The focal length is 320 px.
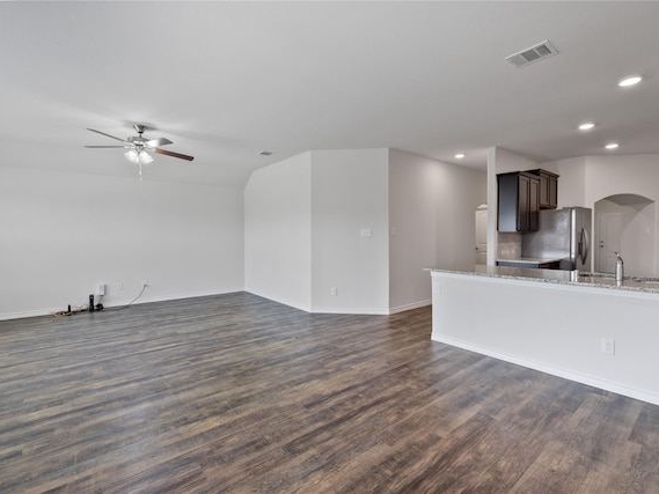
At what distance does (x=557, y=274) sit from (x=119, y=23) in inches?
164

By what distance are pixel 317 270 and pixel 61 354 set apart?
335cm

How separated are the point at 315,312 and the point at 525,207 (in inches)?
147

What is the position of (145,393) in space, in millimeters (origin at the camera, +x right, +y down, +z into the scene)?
(-1544, 1235, 2766)

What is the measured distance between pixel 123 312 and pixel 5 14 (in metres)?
4.65

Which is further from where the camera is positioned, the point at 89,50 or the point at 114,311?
the point at 114,311

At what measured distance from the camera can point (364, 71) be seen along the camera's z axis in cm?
263

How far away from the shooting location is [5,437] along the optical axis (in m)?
2.19

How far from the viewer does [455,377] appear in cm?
296

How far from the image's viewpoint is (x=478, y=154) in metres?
5.40

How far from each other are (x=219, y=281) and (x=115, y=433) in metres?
5.18

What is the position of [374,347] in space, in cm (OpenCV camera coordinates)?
(53, 116, 374)

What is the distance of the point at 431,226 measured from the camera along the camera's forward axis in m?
5.86

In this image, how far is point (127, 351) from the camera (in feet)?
12.4

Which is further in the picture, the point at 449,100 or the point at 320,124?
the point at 320,124

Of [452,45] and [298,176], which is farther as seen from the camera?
[298,176]

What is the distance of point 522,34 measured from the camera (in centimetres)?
212

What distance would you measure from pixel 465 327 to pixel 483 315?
0.28 meters

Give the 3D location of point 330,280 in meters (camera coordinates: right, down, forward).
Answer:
(0.03, 0.55, 5.33)

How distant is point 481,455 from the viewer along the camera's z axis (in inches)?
76.1

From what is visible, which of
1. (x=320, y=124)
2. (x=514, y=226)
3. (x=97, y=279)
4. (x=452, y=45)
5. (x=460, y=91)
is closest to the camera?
(x=452, y=45)

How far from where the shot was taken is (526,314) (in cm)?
321

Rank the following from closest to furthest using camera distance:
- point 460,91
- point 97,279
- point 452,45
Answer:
point 452,45
point 460,91
point 97,279
